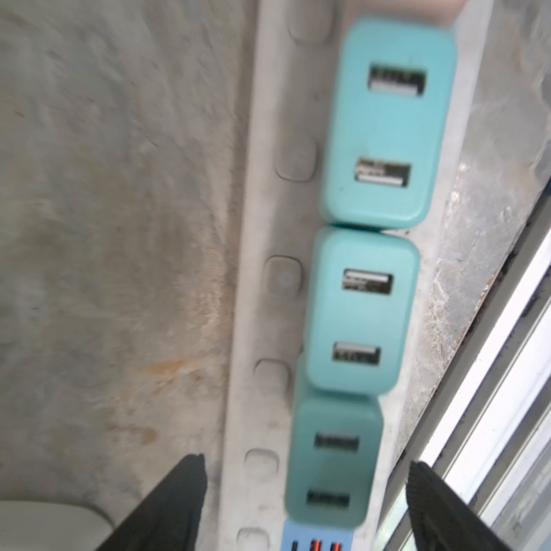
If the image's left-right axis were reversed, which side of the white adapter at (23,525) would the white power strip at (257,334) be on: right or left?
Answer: left
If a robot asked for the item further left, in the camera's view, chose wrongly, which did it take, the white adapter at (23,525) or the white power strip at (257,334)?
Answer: the white power strip
